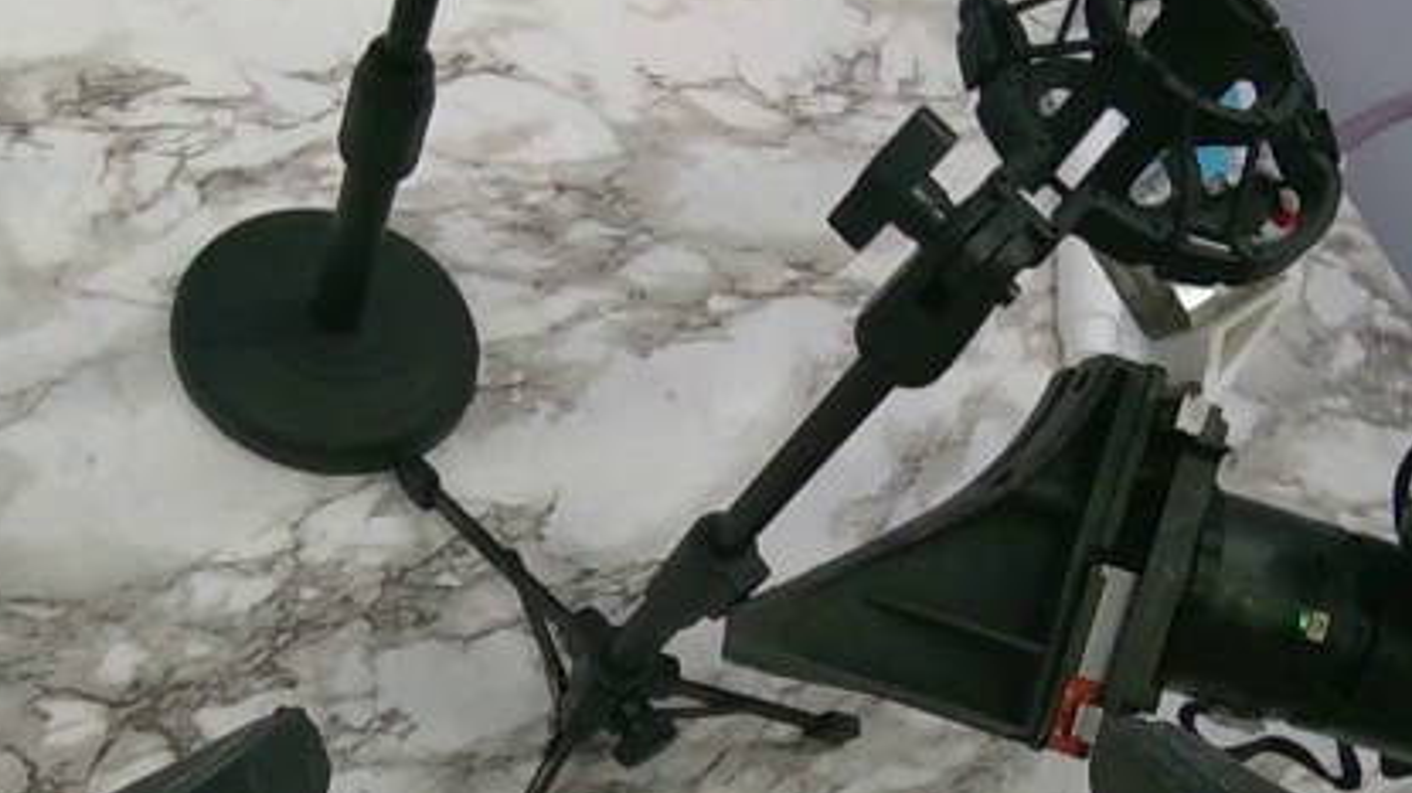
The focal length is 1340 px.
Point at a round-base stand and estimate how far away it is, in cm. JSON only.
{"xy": [321, 399], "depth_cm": 47.4}
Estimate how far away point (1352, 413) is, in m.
0.75
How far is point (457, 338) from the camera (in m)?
0.51
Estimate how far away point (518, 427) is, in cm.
52.1
